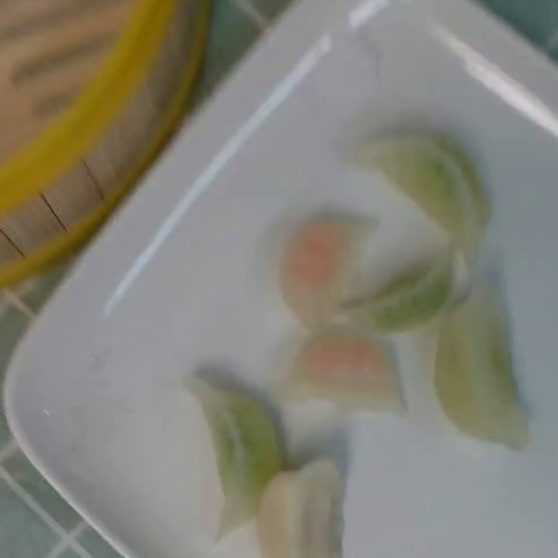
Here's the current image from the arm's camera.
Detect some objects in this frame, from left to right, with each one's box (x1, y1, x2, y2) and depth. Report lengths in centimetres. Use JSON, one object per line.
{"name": "green dumpling", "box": [187, 378, 284, 539], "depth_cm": 36.9}
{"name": "green dumpling", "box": [345, 252, 456, 333], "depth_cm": 38.3}
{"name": "green dumpling", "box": [354, 131, 491, 265], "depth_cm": 38.2}
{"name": "green dumpling", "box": [434, 286, 529, 450], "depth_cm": 37.1}

